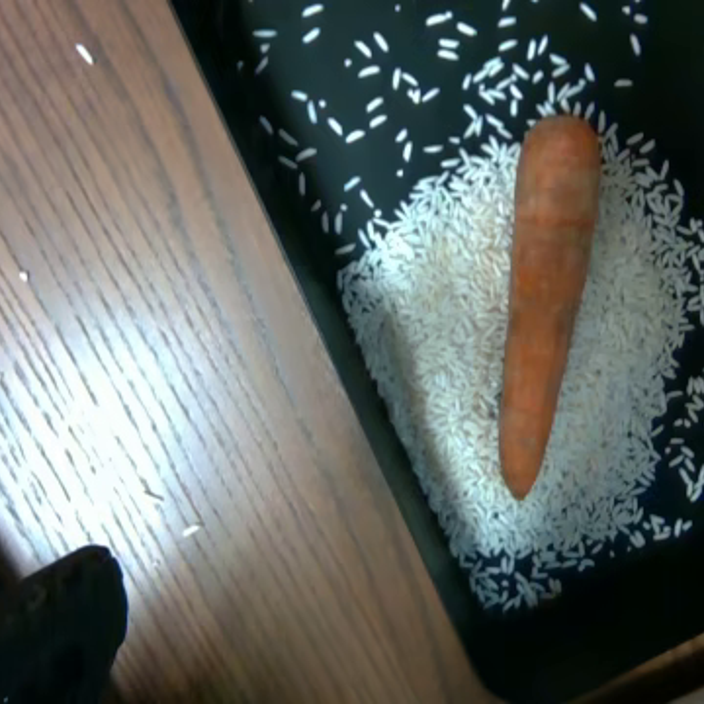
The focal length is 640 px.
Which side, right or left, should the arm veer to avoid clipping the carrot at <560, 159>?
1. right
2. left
2
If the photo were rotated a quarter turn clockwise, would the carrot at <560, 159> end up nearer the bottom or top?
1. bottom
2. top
1
